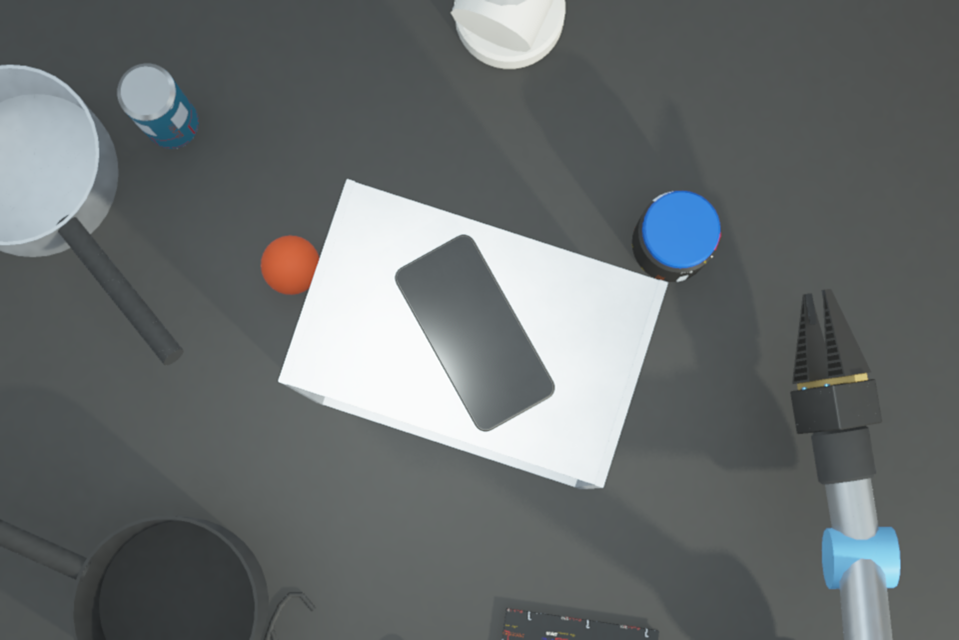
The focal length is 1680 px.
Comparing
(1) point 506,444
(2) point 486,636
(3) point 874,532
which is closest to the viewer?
(1) point 506,444

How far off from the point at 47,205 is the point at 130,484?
28.6cm

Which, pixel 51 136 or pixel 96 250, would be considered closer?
pixel 96 250

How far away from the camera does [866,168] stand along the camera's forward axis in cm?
165.3

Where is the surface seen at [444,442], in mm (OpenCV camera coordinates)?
(-34, 118, 1619)

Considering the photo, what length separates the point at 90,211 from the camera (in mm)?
1593

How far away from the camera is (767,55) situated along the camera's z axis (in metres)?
1.665

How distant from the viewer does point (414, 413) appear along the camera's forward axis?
52.15 inches

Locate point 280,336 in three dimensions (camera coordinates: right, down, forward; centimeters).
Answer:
(-19.4, 1.6, 163.7)

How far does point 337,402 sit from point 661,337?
0.322 m

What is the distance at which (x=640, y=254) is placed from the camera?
1593 millimetres

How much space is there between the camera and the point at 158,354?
1516 mm

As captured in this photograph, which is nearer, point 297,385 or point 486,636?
point 297,385

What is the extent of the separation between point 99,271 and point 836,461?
0.689 metres

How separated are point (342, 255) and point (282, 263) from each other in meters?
0.261

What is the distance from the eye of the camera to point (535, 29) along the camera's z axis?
1.563 m

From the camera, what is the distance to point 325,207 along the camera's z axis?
1.650 meters
